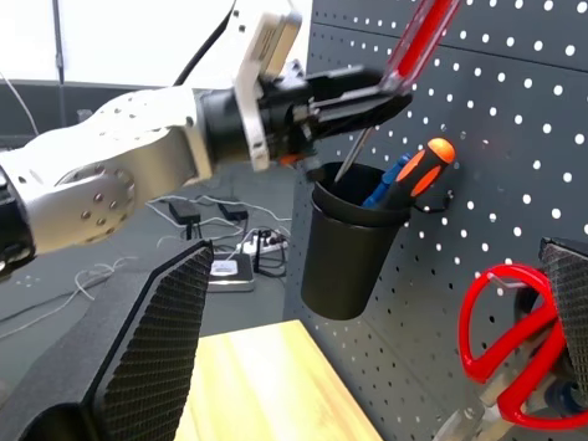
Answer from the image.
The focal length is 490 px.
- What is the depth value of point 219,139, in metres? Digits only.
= 0.305
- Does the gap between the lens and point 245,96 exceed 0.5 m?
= No.
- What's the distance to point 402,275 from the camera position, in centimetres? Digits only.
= 45.6
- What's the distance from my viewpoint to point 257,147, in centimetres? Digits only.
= 30.2
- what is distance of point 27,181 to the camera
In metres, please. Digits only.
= 0.261
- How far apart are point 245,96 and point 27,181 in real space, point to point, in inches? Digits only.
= 4.9
